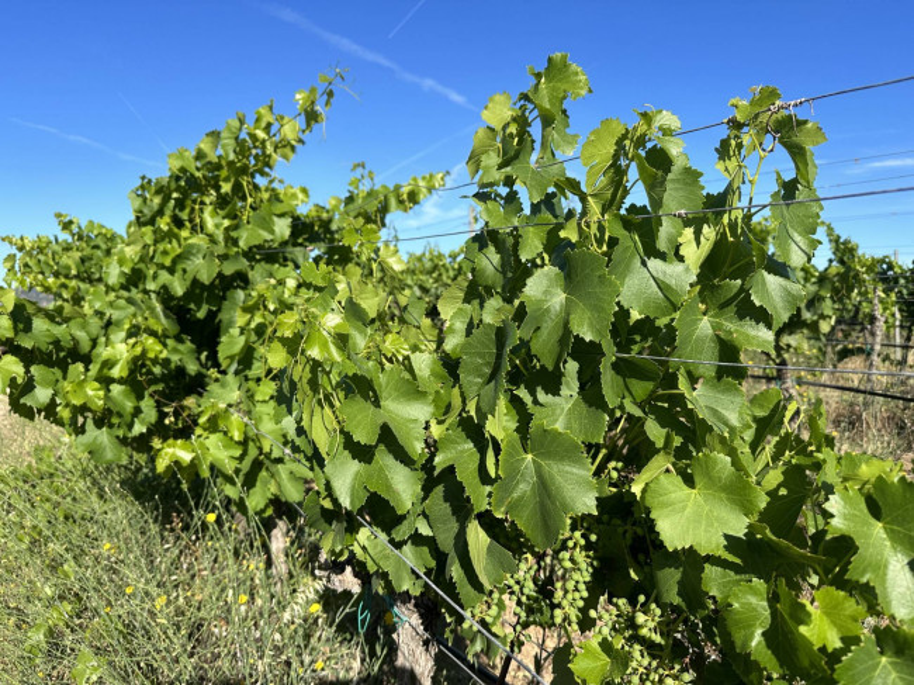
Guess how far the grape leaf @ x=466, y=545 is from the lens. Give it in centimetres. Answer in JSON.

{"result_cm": 75.2}

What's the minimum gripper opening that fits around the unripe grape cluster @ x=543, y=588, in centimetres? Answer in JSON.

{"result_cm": 9.6}

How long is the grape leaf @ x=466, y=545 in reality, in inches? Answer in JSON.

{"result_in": 4.9}

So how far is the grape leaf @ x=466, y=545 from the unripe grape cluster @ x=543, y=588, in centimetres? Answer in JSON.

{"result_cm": 11.9}

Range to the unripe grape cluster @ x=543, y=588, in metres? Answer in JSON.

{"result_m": 0.803}

